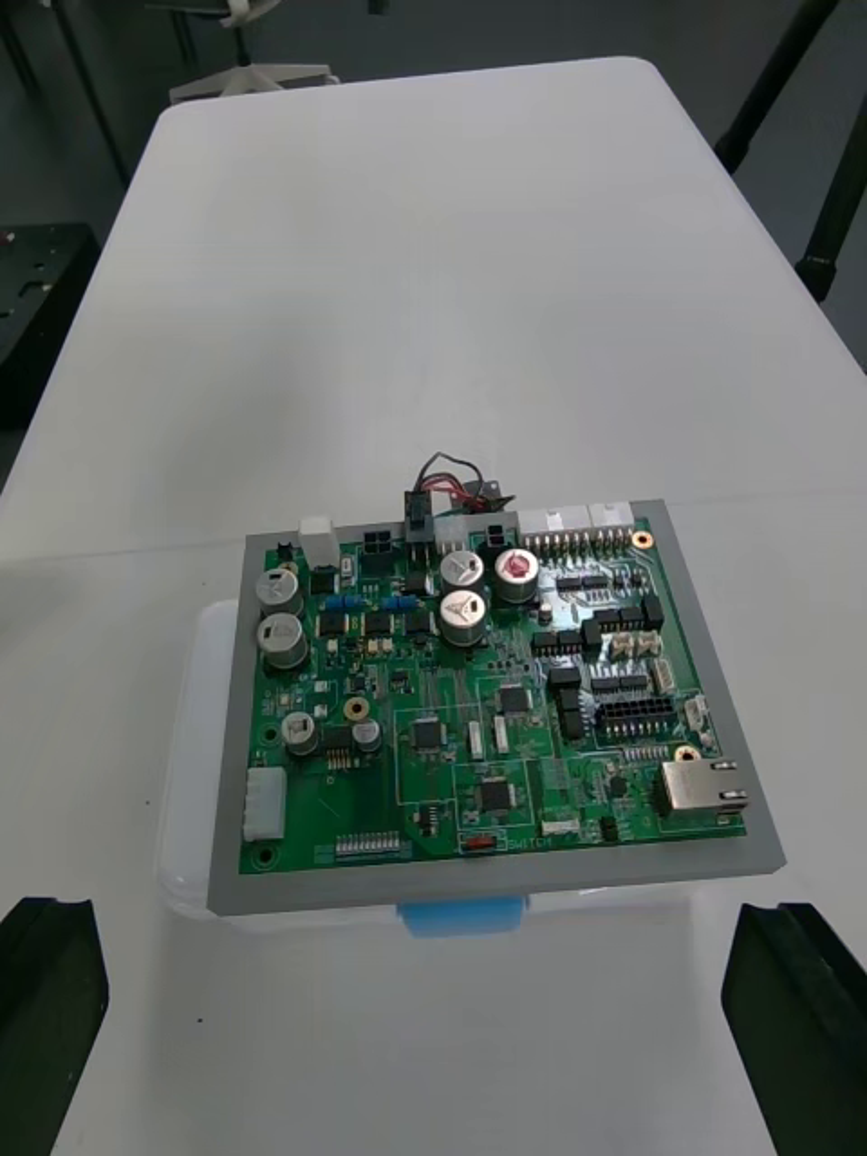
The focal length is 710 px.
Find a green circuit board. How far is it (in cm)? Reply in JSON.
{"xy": [531, 732], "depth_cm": 26.3}
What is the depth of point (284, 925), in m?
0.362
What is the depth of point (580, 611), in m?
0.291
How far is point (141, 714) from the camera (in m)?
0.432
